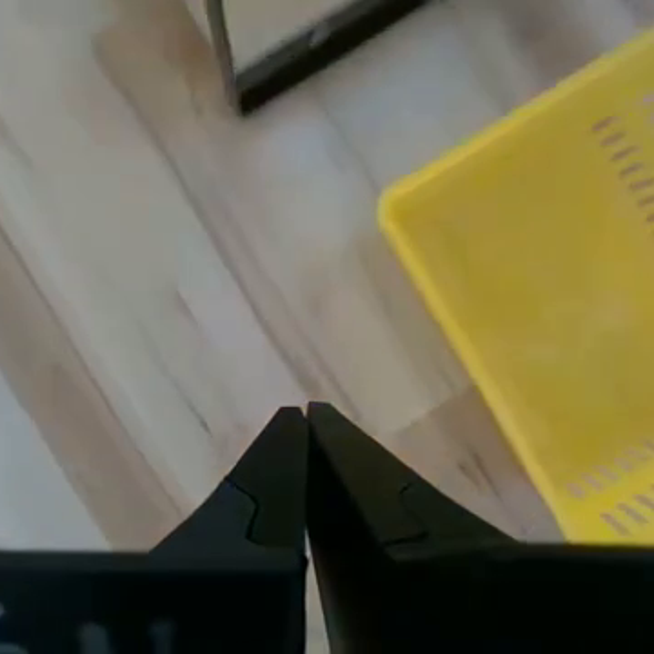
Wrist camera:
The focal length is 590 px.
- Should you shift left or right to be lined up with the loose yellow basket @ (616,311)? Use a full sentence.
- Aligning the TCP with the loose yellow basket @ (616,311) requires a shift to the right.
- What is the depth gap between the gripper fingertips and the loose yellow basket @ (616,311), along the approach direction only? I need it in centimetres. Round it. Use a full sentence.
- The forward distance from the fingertips along the tool axis to the loose yellow basket @ (616,311) is 13 centimetres.
